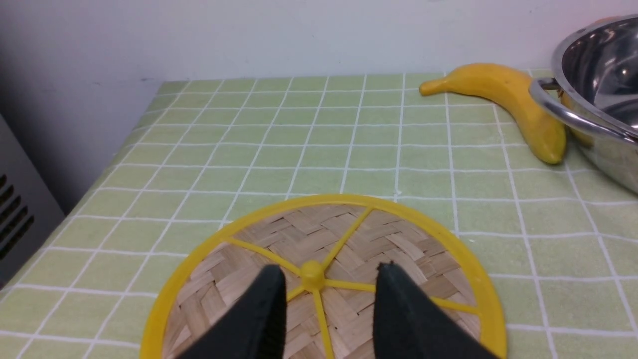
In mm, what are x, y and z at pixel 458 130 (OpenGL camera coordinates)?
(130, 52, -429)

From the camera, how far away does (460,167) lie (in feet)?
1.262

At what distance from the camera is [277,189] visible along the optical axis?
383 millimetres

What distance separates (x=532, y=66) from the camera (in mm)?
511

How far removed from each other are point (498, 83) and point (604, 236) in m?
0.184

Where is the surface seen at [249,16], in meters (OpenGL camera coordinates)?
(-0.080, 0.189, -0.506)

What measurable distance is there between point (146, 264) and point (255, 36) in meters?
0.303

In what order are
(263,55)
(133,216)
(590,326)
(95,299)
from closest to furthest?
(590,326), (95,299), (133,216), (263,55)

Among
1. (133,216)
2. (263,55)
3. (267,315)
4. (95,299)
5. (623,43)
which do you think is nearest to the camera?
(267,315)

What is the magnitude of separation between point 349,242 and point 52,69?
0.483 meters

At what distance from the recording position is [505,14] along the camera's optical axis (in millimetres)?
478

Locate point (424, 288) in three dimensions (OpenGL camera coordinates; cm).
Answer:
(6.4, -6.4, -28.0)

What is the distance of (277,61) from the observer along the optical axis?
538 millimetres

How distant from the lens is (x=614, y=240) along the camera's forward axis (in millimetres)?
307

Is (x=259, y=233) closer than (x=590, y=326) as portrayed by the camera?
No

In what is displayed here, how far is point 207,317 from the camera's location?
276 millimetres

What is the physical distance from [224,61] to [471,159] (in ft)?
1.042

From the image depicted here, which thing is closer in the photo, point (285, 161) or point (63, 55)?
point (285, 161)

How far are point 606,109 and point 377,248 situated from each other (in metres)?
0.285

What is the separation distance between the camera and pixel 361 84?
52.3cm

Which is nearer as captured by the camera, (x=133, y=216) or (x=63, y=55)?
(x=133, y=216)

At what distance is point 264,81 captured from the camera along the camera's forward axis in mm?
551

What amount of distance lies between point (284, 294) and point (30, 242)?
62.2 cm
